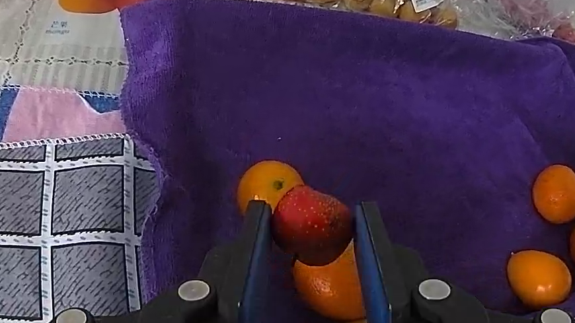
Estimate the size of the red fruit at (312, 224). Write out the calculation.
Real size ~ 2.0 cm
Edges: (292, 255), (331, 196)
Size in pixels = sqrt((331 - 292)**2 + (255 - 196)**2) = 71 px
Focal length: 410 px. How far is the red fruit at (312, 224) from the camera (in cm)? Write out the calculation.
Depth = focal length * real size / size in pixels = 410 * 2.0 / 71 = 11.5 cm
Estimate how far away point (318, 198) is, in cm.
11.3
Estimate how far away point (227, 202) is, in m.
0.183
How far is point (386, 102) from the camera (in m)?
0.258
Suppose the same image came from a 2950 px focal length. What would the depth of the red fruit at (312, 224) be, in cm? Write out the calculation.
Depth = focal length * real size / size in pixels = 2950 * 2.0 / 71 = 83.1 cm
